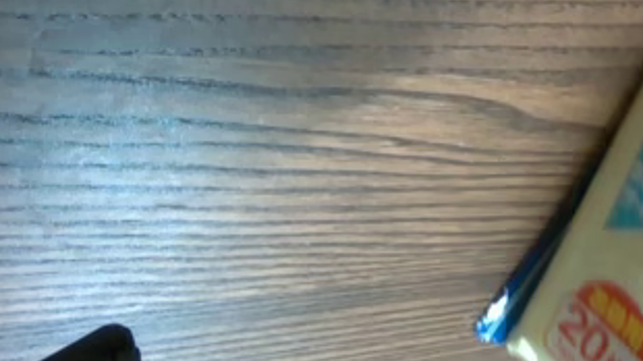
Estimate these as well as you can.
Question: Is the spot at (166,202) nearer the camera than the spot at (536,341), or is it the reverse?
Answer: spot at (166,202)

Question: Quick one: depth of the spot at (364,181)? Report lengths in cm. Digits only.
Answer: 17.8

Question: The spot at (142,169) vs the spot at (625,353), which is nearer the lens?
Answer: spot at (142,169)

